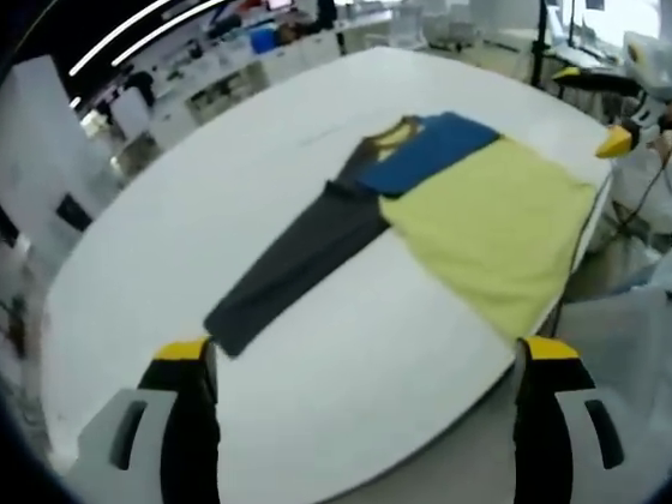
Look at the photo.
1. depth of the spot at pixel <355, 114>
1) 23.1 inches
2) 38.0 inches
1)
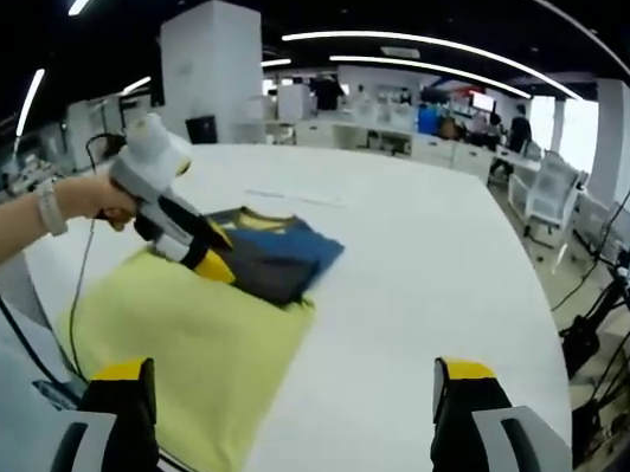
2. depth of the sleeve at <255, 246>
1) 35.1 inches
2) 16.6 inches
2)
